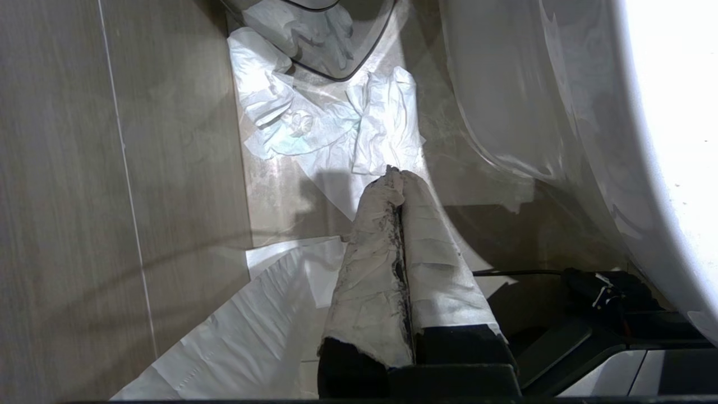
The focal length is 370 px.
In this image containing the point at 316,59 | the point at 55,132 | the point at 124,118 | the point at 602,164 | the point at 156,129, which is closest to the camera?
the point at 602,164

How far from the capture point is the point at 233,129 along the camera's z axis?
21.45 inches

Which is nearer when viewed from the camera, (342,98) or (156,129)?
(156,129)

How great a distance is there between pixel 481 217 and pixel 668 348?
27.6cm

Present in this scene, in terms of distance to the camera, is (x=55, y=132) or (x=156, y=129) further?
(x=156, y=129)

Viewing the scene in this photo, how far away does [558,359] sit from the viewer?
1.218 ft

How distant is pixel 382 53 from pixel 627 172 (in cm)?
45.3

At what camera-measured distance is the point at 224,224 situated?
1.599ft

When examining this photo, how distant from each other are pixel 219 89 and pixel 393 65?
10.11 inches

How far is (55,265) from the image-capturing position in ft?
0.75

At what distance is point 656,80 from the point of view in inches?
5.98

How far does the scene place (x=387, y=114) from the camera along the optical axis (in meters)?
0.55

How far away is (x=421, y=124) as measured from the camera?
56.1 centimetres

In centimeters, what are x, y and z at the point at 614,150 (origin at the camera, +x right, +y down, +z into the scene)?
(12.3, -2.9, 17.4)

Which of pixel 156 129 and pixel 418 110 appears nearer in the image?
pixel 156 129

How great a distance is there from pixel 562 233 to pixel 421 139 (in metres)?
0.26

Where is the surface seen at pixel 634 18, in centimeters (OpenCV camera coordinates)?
(11.4, -8.0, 15.0)

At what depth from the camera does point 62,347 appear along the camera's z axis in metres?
0.23

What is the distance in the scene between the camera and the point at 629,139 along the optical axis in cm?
16.3

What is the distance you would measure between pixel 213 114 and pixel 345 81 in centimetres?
19.9

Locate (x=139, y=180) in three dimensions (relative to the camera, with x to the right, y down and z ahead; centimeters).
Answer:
(-19.5, -2.6, 32.1)

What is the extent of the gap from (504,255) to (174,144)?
0.48 metres

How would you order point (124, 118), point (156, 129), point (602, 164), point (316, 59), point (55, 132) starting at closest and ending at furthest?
point (602, 164), point (55, 132), point (124, 118), point (156, 129), point (316, 59)
